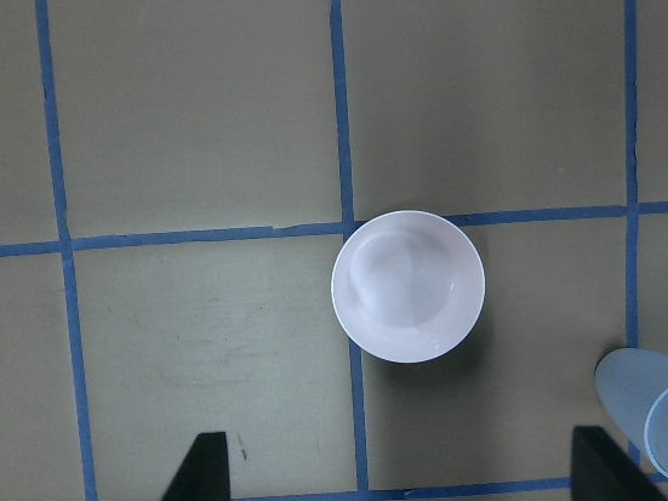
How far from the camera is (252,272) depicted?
0.492 m

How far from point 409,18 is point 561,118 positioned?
151mm

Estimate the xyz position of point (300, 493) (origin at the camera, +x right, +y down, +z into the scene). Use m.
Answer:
(-0.030, 0.219, 0.518)

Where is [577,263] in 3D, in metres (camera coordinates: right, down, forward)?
(0.210, 0.012, 0.481)

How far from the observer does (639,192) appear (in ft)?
1.540

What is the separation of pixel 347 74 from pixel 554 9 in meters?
0.177

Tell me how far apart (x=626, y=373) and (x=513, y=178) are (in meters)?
0.179

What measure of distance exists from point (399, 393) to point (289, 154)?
0.754ft

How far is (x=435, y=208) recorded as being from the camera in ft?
1.571

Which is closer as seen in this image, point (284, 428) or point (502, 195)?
point (502, 195)

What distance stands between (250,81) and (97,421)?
328mm

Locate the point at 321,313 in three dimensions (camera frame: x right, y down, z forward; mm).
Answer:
(-10, 55, 495)

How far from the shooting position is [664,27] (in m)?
0.447

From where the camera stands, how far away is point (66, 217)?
1.615 ft

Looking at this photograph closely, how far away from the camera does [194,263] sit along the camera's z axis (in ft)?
1.619

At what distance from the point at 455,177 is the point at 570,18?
15.8 centimetres

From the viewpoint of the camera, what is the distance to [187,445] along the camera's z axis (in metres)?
0.515

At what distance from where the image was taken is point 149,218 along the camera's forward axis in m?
0.490

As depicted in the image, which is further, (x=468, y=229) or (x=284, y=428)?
(x=284, y=428)

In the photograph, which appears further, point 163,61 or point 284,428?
point 284,428

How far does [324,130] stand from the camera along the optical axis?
47.2 centimetres
